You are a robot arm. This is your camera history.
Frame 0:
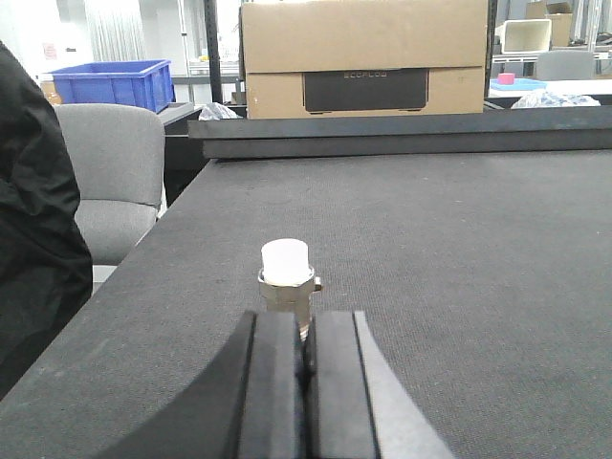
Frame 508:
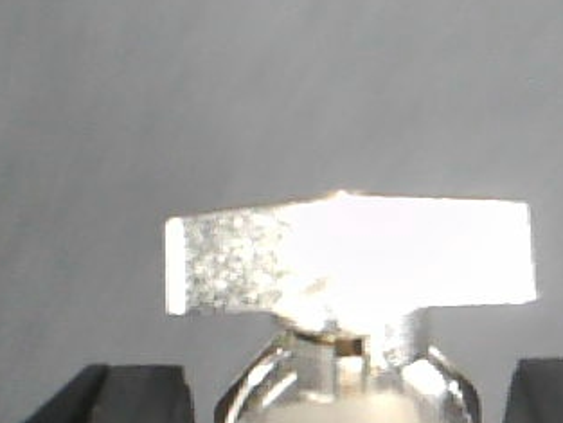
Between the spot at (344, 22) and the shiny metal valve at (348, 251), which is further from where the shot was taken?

Between the shiny metal valve at (348, 251) and the spot at (344, 22), the more distant from the lens is the spot at (344, 22).

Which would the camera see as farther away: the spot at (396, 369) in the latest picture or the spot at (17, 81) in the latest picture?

Of the spot at (396, 369) in the latest picture and the spot at (17, 81) in the latest picture, the camera is farther from the spot at (17, 81) in the latest picture.

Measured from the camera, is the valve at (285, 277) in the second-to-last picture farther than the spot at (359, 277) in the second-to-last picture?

no

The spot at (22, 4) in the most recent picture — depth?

The distance between the lens and the spot at (22, 4) in the most recent picture is 44.0cm.

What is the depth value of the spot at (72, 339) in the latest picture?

Seen from the camera, the spot at (72, 339) in the latest picture lies at a depth of 39.3cm.

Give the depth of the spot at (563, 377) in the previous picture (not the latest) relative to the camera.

The distance between the lens and the spot at (563, 377) in the previous picture (not the latest) is 32.5cm.

